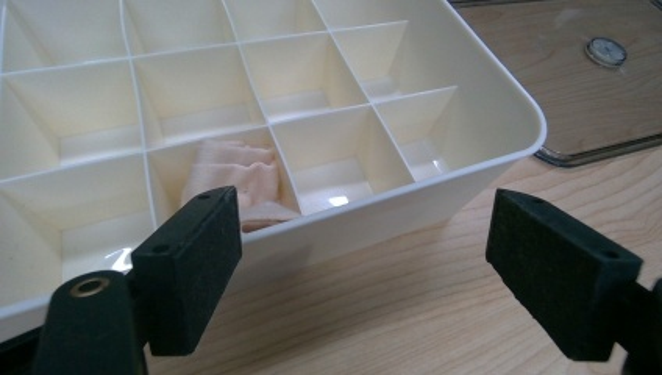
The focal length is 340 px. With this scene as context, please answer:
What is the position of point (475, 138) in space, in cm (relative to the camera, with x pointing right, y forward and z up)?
(8.2, 19.2, 2.8)

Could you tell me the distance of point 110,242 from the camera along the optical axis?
0.574 feet

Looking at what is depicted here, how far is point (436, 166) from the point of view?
22.5cm

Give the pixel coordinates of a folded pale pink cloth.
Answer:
[238,182]

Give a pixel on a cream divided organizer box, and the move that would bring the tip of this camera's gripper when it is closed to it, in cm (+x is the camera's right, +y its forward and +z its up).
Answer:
[469,94], offset (6.9, 7.9, 6.1)

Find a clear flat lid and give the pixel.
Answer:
(576, 86)

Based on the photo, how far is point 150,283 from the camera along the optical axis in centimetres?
6.3

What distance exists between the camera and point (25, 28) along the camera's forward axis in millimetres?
202

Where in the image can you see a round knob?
(608,52)

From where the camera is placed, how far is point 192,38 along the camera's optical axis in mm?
248

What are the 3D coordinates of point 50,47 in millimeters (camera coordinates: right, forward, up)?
(-182, 219, 91)

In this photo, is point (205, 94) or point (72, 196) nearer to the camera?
point (72, 196)

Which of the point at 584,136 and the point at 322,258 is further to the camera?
the point at 584,136

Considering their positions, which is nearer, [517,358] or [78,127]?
[517,358]

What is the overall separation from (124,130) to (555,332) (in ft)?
0.771

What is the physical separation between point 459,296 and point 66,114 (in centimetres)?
24.5

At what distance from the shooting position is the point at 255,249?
118mm

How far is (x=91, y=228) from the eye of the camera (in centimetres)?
17.7

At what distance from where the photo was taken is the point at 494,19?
1.080 ft

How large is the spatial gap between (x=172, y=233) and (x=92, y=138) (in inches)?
7.13

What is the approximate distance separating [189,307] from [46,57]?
0.796ft
